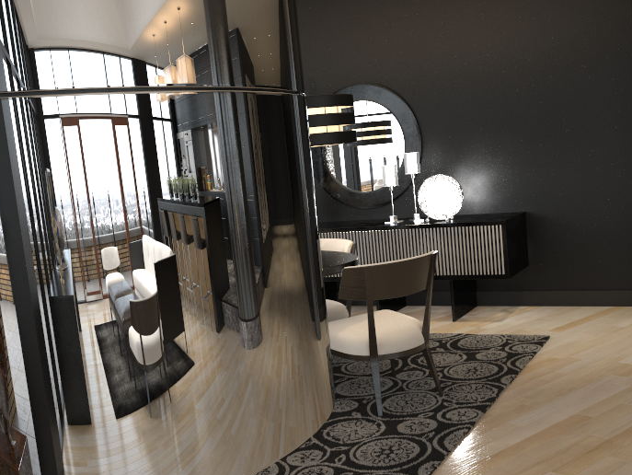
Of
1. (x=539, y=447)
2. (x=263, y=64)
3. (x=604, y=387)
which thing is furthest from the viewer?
(x=604, y=387)

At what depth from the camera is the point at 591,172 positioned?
6157 mm

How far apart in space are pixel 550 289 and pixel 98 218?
5780mm

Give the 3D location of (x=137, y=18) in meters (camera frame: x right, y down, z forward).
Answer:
(-0.24, -0.29, 1.11)

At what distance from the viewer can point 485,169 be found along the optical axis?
6.54m

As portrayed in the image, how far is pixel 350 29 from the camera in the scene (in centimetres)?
693

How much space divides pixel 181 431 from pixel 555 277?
564 cm

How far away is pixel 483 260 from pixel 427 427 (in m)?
2.35

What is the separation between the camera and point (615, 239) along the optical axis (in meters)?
6.13

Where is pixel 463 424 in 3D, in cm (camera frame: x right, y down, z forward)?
(71, 91, 389)

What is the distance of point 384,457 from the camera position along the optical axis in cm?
358

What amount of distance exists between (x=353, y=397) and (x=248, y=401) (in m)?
3.33

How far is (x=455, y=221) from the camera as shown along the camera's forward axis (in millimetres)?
6192

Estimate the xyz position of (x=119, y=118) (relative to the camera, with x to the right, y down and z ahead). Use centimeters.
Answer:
(-26, -16, 109)

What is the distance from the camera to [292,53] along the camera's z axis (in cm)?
142

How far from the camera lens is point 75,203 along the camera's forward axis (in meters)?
1.06

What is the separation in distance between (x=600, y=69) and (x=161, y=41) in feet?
18.1

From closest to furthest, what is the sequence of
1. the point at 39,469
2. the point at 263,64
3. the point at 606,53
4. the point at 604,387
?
the point at 39,469 < the point at 263,64 < the point at 604,387 < the point at 606,53

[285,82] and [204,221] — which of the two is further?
[285,82]

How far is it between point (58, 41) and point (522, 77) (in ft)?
18.7

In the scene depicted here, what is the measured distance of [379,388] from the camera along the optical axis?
4.15 metres

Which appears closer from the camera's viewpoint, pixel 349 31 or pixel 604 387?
pixel 604 387

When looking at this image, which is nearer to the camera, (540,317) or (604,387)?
(604,387)
